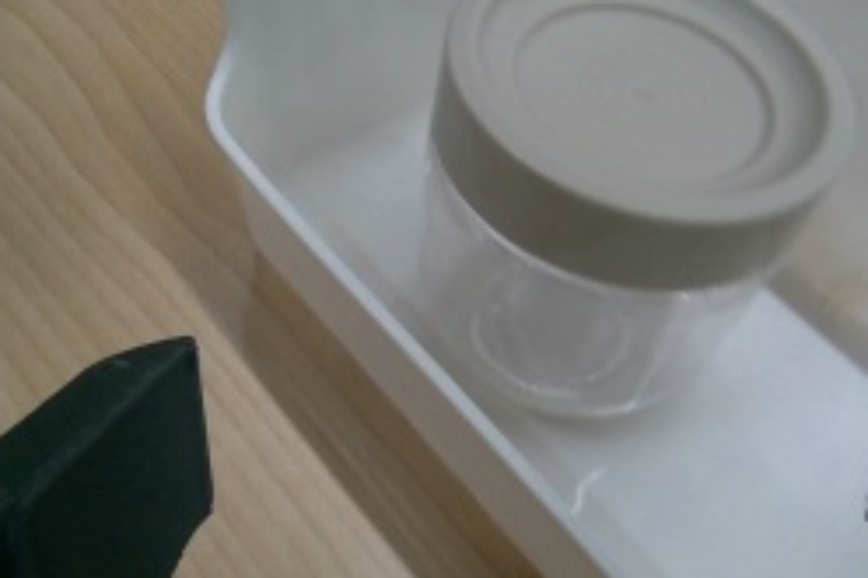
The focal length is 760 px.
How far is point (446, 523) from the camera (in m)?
0.185
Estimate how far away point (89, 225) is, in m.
0.220
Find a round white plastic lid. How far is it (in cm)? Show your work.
Position in the image: (645, 110)
Edge pixels: (445, 58), (823, 184)
Span in the image = √((823 - 445)² + (184 - 58)²) = 398 px
True span ≈ 7.1 cm
Depth = focal length × true span / span in the image = 760 × 7.1 / 398 = 13.6 cm
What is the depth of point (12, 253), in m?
0.211
